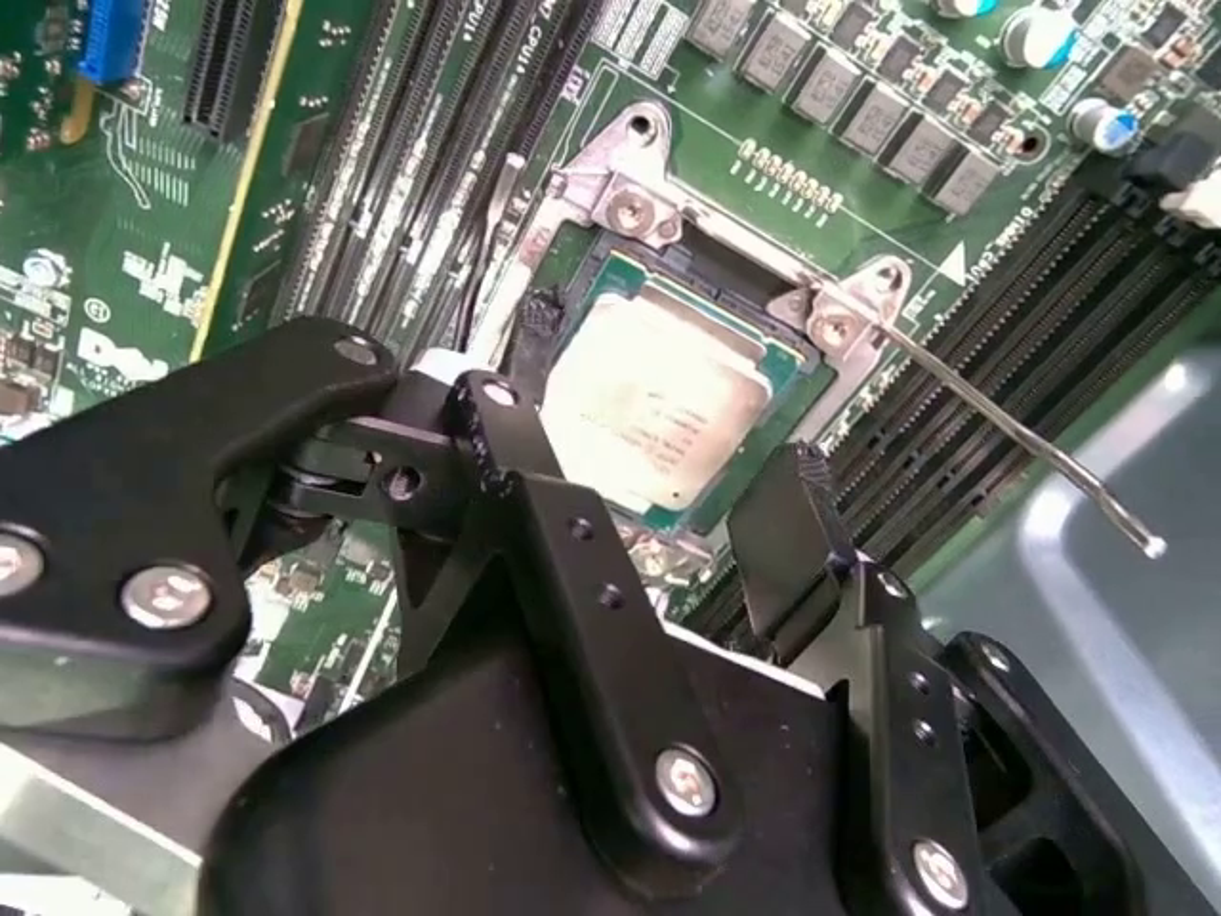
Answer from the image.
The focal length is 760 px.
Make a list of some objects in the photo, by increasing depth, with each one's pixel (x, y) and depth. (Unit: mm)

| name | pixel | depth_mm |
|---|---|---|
| green motherboard | [182, 182] | 143 |
| silver CPU chip | [651, 399] | 156 |

